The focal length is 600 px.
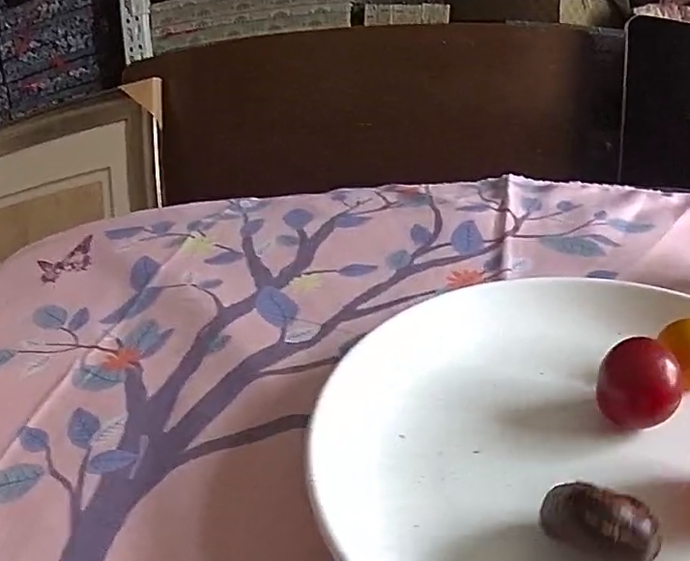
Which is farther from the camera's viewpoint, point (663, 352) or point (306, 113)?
point (306, 113)

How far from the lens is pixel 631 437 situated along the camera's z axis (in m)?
0.24

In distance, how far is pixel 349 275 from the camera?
41.4cm

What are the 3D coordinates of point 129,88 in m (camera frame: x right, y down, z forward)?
(-0.412, -0.375, 1.040)

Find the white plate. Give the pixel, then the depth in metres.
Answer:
(422, 455), 0.239 metres

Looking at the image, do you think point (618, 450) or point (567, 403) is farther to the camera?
point (567, 403)

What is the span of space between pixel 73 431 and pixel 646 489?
0.28 metres

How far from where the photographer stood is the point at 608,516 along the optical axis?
17.0 centimetres

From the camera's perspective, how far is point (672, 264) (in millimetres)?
402

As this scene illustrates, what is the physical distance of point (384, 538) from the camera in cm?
19.3

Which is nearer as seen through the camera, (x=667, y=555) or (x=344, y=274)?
(x=667, y=555)

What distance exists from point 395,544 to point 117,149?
104.2 centimetres

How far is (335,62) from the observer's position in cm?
106.1

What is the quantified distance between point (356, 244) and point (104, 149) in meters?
0.81

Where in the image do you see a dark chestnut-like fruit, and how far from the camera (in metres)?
[601, 523], 0.169 metres

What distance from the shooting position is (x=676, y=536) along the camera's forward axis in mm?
184

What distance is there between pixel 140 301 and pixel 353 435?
0.24 meters

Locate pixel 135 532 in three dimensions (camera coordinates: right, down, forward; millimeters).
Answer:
(-92, 100, 224)

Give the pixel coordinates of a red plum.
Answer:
[640, 382]

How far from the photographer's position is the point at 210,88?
1.08 metres
